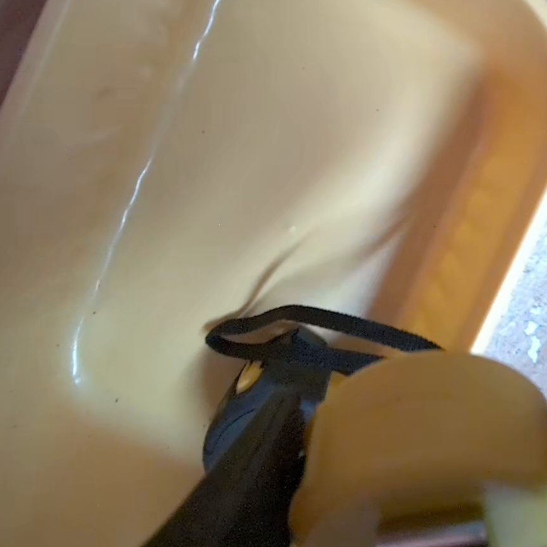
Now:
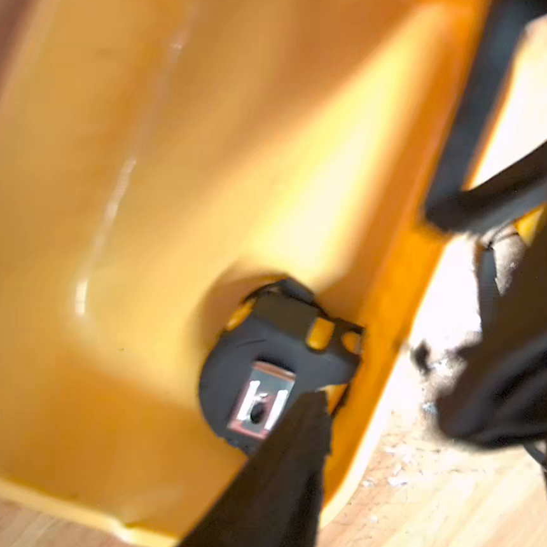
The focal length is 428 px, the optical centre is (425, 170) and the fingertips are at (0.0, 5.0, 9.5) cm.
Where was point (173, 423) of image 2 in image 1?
[173, 478]
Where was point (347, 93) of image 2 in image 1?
[366, 131]
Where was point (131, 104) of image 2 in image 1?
[132, 140]
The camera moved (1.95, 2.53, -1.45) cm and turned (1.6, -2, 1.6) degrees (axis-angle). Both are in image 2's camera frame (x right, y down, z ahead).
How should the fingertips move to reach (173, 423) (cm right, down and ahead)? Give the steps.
Match in image 1: (173, 478)
Lens distortion: small
With the camera's turn undone = (173, 478) rotated by (-1.6, 2, -1.6) degrees = (197, 497)
Parallax in y = 497 - 423 = 74 px
Pixels from centre = 497 - 170 = 327 px
Depth = (focal length * move down - pixels from centre * move ahead) / parallax = (428 * 2.53 - 327 * (-1.45)) / 74 = (1082.84 - (-474.15)) / 74 = 1556.99 / 74 = 21.0 cm
Right of the camera: about -12.4 cm
Down from the camera: about 11.7 cm
From the fingertips = (right, down, depth) - fingertips = (-12.4, 11.7, 21.0) - (0.0, 5.0, 9.5) = (-12.4, 6.7, 11.5) cm
If I closed now, would that point be between the fingertips? no
